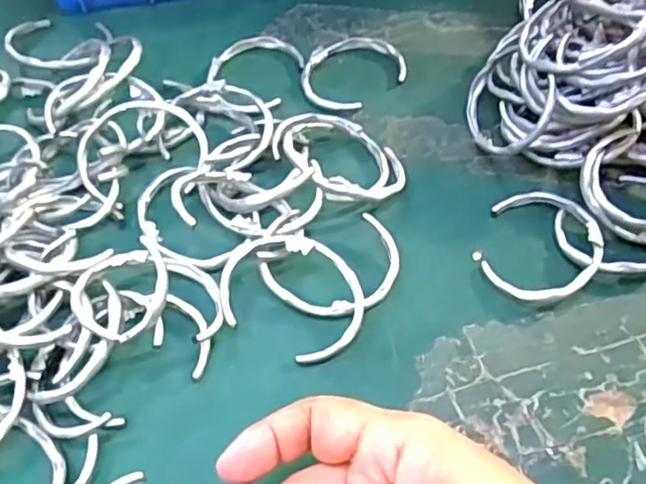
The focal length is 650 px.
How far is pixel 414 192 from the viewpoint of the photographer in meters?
0.35

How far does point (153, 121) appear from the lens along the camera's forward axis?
0.36 m

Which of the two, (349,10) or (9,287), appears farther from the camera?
(349,10)

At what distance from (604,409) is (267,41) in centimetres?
29.0

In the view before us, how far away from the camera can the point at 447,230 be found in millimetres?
338

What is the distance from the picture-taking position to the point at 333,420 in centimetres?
22.8

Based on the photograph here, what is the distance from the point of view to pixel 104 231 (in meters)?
0.34

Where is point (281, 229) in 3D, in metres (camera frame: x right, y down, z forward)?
(-0.021, -0.006, 0.325)

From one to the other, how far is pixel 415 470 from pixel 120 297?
155mm

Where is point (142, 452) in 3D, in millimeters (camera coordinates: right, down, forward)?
(-76, 88, 273)

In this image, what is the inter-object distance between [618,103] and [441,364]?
0.15 m

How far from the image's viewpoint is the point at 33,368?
0.28 m

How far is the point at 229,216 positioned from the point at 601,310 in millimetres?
186

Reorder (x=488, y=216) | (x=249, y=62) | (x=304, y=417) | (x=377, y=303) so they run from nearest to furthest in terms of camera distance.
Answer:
(x=304, y=417), (x=377, y=303), (x=488, y=216), (x=249, y=62)

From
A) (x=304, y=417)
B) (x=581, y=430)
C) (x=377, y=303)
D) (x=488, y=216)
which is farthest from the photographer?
(x=488, y=216)

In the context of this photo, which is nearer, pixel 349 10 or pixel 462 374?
pixel 462 374

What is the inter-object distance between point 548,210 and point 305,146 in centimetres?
13.3

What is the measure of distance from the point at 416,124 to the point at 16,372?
0.25 metres

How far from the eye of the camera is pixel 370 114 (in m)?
0.39

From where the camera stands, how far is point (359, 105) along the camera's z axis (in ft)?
1.26

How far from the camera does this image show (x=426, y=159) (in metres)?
0.36

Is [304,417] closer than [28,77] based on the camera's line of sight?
Yes

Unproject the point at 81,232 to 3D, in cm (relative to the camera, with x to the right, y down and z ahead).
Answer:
(-12.5, -0.5, 33.8)
